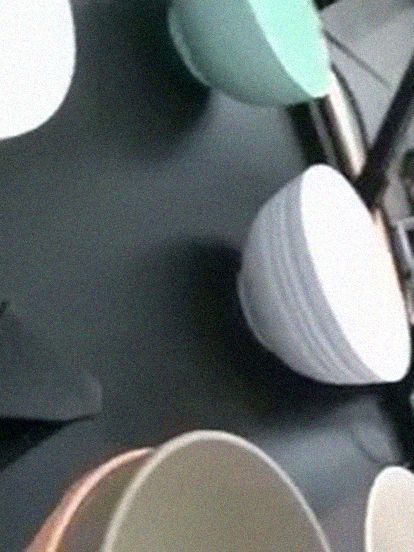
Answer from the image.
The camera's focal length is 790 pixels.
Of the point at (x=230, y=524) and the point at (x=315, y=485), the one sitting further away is the point at (x=315, y=485).
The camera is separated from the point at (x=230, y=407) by 47 cm.
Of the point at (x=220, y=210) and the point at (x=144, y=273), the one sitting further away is the point at (x=220, y=210).
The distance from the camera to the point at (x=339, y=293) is 57 cm.
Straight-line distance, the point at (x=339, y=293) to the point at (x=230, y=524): 31 cm.
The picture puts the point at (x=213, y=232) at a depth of 53 cm.
